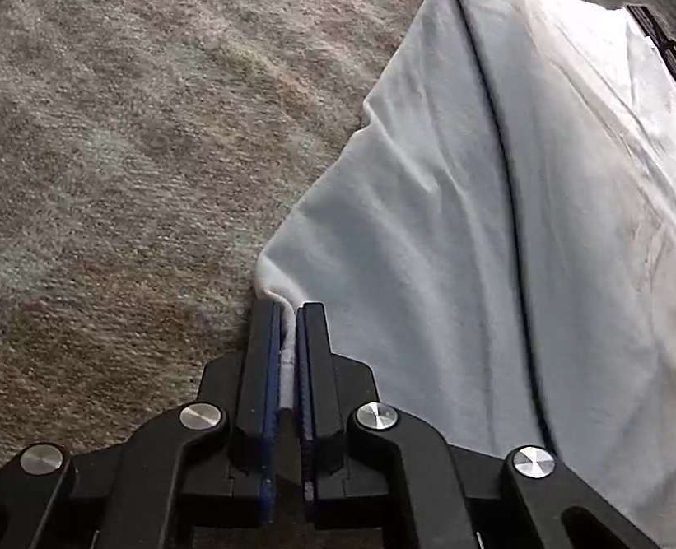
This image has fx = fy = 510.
closest to cam between pixel x=137, y=359 and pixel x=627, y=402?
Pixel x=137, y=359

Estimate the camera's range to pixel x=251, y=243.
Around 4.9 inches

Depth reading at pixel x=495, y=133?
Around 7.4 inches

What's the depth to pixel x=108, y=538?
Around 2.2 inches

